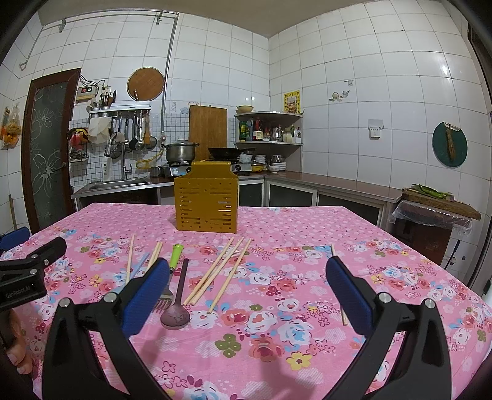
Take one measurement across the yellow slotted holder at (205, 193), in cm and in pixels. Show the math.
Real size: about 15.3 cm
Edges: (174, 196), (237, 197)
Size in pixels = sqrt((237 - 174)^2 + (197 - 196)^2) = 63 px
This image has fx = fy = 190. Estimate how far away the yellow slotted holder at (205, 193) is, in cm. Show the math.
Depth = focal length * real size / size in pixels = 190 * 15.3 / 63 = 46.1 cm
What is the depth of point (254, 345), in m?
0.158
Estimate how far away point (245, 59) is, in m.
1.878
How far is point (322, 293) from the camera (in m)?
0.238
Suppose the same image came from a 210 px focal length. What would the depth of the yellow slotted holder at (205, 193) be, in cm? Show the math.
Depth = focal length * real size / size in pixels = 210 * 15.3 / 63 = 51.0 cm
